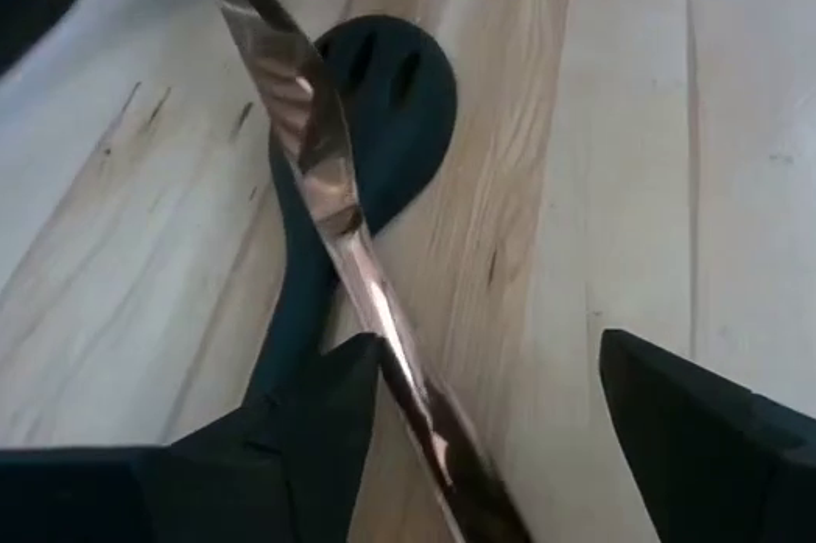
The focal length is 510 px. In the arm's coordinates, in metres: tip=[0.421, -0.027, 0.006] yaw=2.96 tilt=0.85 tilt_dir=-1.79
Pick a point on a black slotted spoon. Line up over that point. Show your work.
Black slotted spoon: at (376, 123)
Where the gripper would land: (488, 375)
Offset right in the image: about -0.030 m
Offset up in the image: about 0.070 m
Image right, in the arm's axes = (cos(yaw), sin(yaw)) = (cos(2.96), sin(2.96)) = (-0.984, 0.181)
Image up, in the arm's axes = (-sin(yaw), cos(yaw)) = (-0.181, -0.984)
Move = offset right * image right + offset up * image up = -0.030 * (-0.984, 0.181) + 0.070 * (-0.181, -0.984) = (0.017, -0.074) m
Target = tip + move = (0.421, -0.027) + (0.017, -0.074) = (0.438, -0.101) m
Distance to move = sqrt(0.017^2 + (-0.074)^2) = 0.076 m
Already lined up (within 0.02 m)? 0.076 >= 0.02, so no
